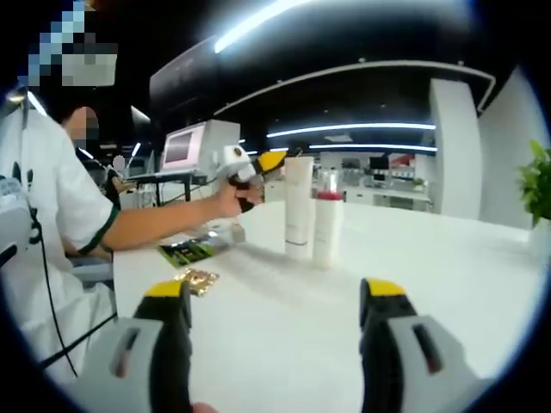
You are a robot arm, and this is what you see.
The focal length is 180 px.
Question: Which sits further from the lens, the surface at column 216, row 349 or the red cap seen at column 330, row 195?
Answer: The red cap seen at column 330, row 195

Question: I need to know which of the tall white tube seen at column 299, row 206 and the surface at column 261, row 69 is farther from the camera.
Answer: The surface at column 261, row 69

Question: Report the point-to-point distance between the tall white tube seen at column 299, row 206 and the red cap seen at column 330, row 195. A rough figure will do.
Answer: 62 mm

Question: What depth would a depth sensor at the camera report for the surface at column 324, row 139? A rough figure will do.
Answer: 5109 mm

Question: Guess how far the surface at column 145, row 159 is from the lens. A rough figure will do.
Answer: 4760 mm

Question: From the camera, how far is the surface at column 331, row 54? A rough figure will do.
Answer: 1800 mm

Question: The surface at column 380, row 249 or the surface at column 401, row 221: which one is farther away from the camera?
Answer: The surface at column 401, row 221

